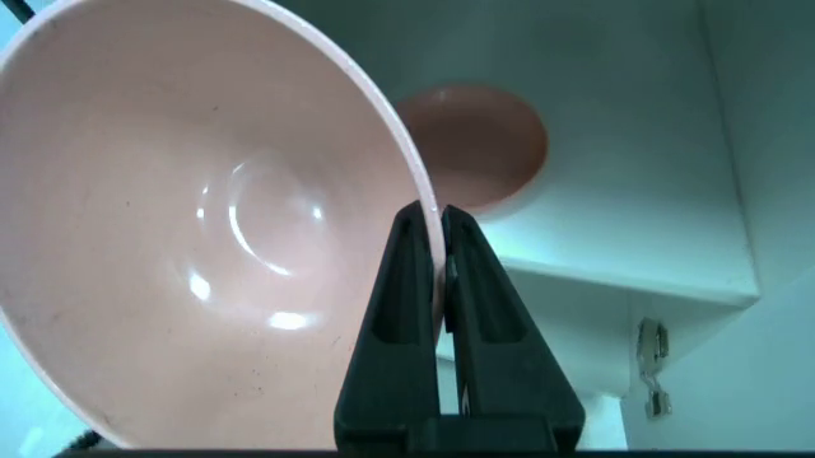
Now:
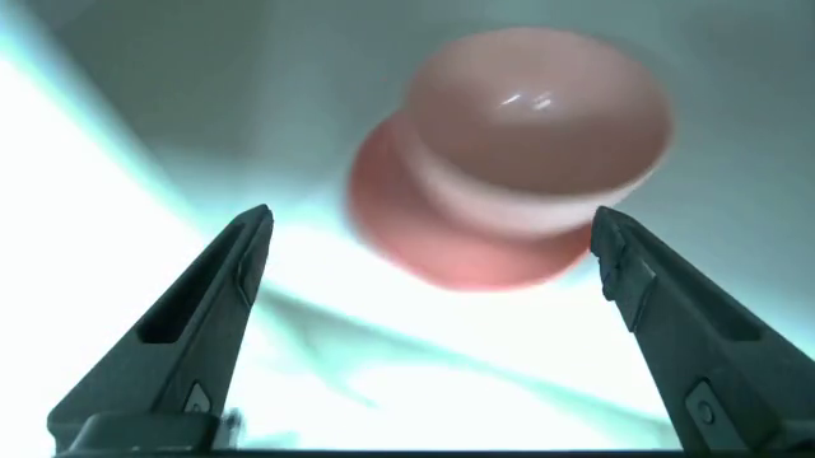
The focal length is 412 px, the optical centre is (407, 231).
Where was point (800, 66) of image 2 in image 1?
[670, 47]
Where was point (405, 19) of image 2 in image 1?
[389, 42]
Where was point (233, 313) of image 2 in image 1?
on the gripper
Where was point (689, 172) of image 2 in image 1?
[596, 125]
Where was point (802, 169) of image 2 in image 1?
[669, 115]
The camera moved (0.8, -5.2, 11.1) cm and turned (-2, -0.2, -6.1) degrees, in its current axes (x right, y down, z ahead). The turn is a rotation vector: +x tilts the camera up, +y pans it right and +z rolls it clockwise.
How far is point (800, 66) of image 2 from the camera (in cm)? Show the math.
Match in image 1: (670, 47)
Lens distortion: small
Corrected for the turn = (670, 47) rotated by (2, 0.2, 6.1) degrees = (695, 59)
Disparity in x = 695 - 800 = -105 px
Pixels from centre = 695 - 407 = 288 px
Depth = (focal length * move right - pixels from centre * move ahead) / disparity = (412 * 0.8 - 288 * 11.1) / (-105) = (329.6 - 3196.8) / (-105) = -2867.2 / (-105) = 27.3 cm
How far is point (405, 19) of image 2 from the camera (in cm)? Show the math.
Match in image 1: (389, 42)
Lens distortion: small
Corrected for the turn = (389, 42) rotated by (2, 0.2, 6.1) degrees = (411, 24)
Disparity in x = 411 - 405 = 6 px, too small to triangulate
Depth by eye ~ 35.1 cm
